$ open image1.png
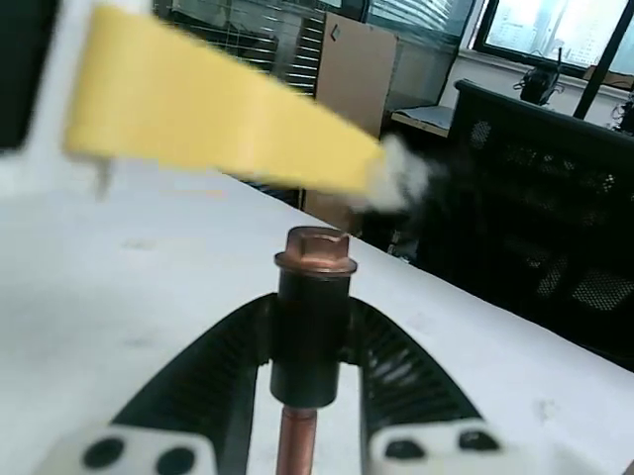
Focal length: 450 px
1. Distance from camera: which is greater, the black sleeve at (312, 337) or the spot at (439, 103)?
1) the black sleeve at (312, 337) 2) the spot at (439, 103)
2) the spot at (439, 103)
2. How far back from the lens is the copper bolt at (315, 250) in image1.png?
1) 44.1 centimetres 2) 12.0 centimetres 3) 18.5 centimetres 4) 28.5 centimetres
2) 12.0 centimetres
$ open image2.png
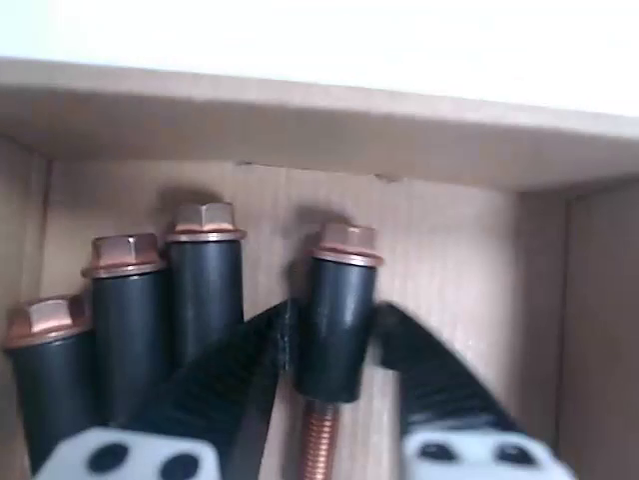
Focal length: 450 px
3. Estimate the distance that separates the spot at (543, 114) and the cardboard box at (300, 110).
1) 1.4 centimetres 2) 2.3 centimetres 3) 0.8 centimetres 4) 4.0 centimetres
4) 4.0 centimetres
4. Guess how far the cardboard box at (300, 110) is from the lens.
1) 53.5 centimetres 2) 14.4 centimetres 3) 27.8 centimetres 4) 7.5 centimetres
4) 7.5 centimetres
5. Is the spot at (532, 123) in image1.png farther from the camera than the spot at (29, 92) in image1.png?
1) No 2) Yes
2) Yes
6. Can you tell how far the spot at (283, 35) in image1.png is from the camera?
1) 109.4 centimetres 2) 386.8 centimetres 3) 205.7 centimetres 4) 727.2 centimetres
1) 109.4 centimetres
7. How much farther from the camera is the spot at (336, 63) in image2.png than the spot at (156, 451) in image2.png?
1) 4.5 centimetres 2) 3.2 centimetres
1) 4.5 centimetres
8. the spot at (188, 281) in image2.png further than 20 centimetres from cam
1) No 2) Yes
1) No
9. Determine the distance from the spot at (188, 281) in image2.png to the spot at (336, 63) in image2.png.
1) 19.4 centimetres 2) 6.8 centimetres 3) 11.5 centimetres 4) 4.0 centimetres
2) 6.8 centimetres
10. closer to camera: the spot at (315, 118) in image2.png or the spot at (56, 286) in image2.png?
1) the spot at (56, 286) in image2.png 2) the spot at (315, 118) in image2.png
2) the spot at (315, 118) in image2.png
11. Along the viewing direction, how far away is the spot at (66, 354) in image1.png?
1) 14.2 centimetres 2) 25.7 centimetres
2) 25.7 centimetres
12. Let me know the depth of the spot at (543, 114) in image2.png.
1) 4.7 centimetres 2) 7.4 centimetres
2) 7.4 centimetres
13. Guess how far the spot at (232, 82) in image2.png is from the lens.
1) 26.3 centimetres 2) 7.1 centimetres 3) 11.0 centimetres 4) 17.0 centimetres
2) 7.1 centimetres
